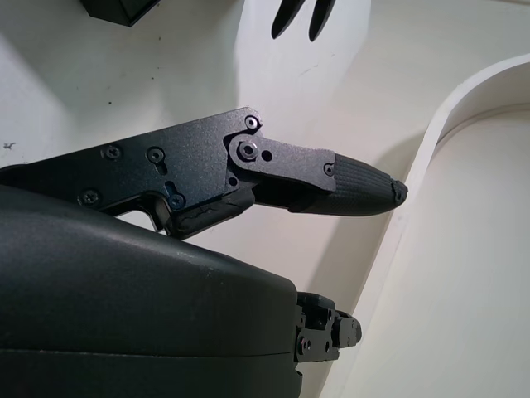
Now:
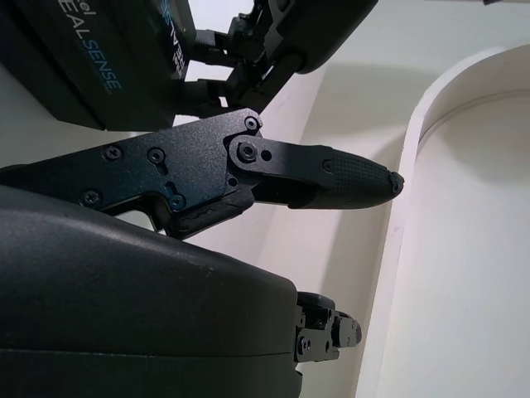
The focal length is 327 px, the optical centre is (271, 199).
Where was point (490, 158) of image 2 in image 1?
[509, 168]
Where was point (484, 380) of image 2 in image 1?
[460, 379]
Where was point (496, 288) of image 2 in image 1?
[490, 295]
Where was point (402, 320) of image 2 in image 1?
[390, 310]
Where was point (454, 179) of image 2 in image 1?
[468, 183]
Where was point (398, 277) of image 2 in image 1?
[394, 268]
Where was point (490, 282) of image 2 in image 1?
[485, 288]
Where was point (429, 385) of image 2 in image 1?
[405, 375]
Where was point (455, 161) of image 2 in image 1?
[473, 165]
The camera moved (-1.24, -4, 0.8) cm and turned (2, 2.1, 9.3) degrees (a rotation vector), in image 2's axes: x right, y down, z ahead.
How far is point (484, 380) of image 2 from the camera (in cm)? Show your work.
Match in image 1: (460, 379)
Lens distortion: small
Without the rotation = (460, 379) rotated by (-2, -2.1, -9.3) degrees = (475, 358)
Shift in y = 358 - 380 = -22 px
Pixels from centre = 358 - 199 = 159 px
Depth = (focal length * move down - pixels from centre * move ahead) / shift = (327 * (-4) - 159 * 0.8) / (-22) = (-1308 - 127.2) / (-22) = -1435.2 / (-22) = 65.2 cm
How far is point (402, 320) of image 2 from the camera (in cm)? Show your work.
Match in image 1: (390, 310)
Lens distortion: small
Without the rotation = (390, 310) rotated by (-2, -2.1, -9.3) degrees = (395, 301)
Shift in y = 301 - 320 = -19 px
Pixels from centre = 301 - 199 = 102 px
Depth = (focal length * move down - pixels from centre * move ahead) / shift = (327 * (-4) - 102 * 0.8) / (-19) = (-1308 - 81.6) / (-19) = -1389.6 / (-19) = 73.1 cm
